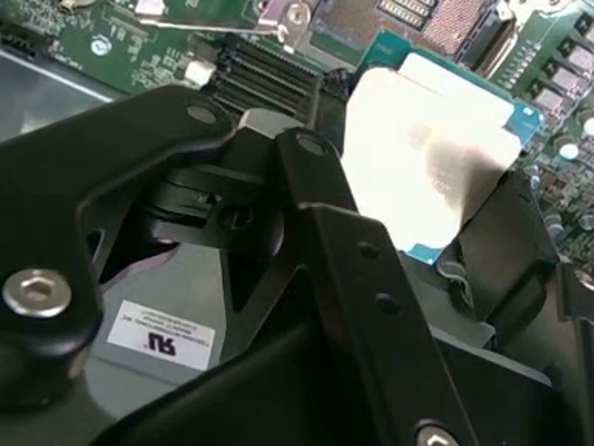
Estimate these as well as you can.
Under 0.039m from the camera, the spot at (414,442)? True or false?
false
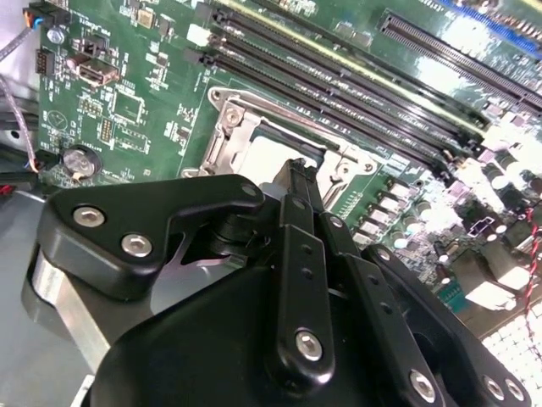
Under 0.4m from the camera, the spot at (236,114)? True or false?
true
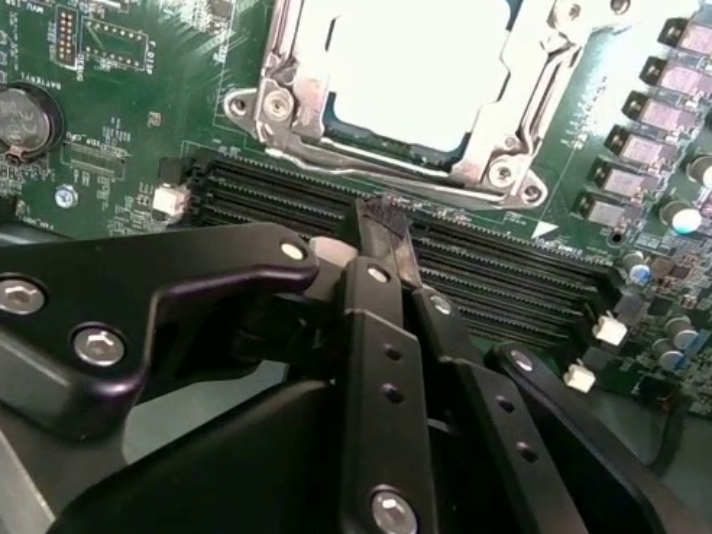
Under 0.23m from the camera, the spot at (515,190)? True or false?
true
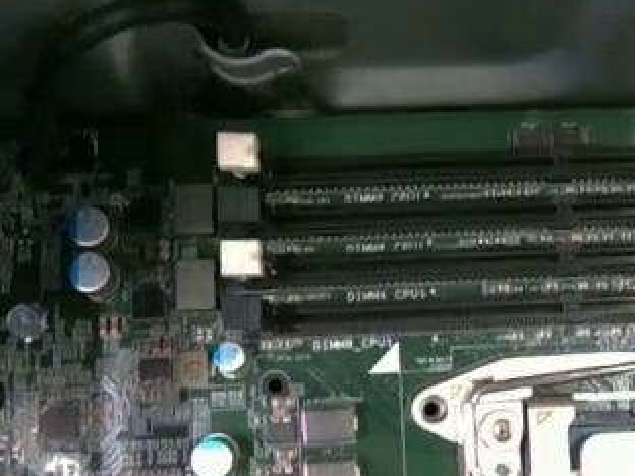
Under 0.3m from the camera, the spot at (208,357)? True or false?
true
